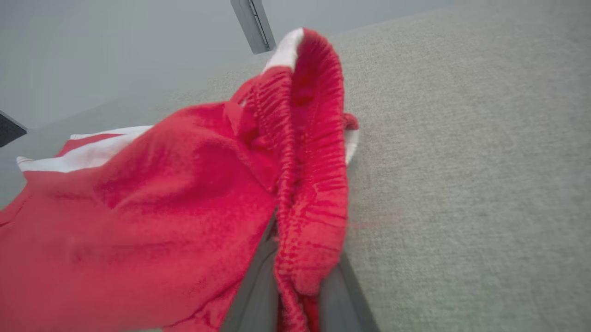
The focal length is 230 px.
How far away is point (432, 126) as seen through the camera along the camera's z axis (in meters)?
0.126

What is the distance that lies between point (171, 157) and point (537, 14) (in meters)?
0.298

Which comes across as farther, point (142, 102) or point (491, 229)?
point (142, 102)

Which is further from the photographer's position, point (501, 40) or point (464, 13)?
point (464, 13)

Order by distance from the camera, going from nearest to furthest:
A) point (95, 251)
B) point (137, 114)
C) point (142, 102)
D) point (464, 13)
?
point (95, 251) → point (464, 13) → point (137, 114) → point (142, 102)

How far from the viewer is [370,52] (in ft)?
0.633

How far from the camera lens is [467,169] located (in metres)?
0.106

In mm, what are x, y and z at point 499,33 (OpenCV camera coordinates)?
(157, -117, 165)

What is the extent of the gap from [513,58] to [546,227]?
0.127 m

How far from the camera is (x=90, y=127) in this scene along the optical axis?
26.5cm

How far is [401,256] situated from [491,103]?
0.107 meters

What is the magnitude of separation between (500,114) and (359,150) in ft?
0.255

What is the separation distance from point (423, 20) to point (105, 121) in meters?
0.360

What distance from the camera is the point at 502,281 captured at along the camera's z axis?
0.079 meters

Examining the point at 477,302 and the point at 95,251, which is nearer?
the point at 477,302

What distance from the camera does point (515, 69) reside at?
13.7 cm

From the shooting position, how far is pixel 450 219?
96mm

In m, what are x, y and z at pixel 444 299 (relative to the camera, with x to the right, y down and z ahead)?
(0.055, 0.042, 0.081)

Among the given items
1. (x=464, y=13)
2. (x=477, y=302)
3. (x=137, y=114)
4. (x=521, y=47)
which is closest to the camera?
(x=477, y=302)

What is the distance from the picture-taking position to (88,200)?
14.8 cm

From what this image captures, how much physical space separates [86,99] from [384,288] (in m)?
1.001

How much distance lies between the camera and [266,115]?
9.4cm

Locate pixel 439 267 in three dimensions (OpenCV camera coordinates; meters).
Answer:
(0.056, 0.032, 0.087)
